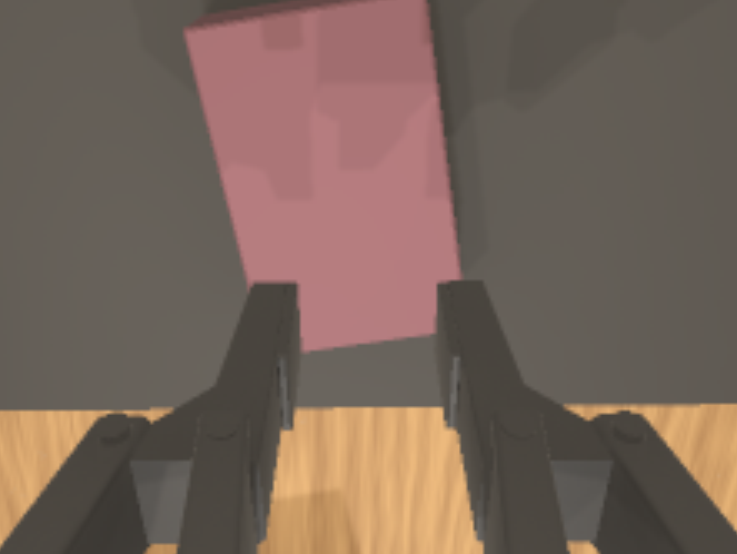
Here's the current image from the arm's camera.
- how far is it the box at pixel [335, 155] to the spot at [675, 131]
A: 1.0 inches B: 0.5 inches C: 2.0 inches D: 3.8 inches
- D: 3.8 inches
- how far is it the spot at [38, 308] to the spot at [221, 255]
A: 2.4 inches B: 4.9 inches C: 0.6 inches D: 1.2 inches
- A: 2.4 inches
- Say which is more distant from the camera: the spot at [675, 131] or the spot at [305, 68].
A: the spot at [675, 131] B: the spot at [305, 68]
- A: the spot at [675, 131]
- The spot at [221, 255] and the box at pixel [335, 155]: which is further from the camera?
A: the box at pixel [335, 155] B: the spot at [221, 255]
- B: the spot at [221, 255]
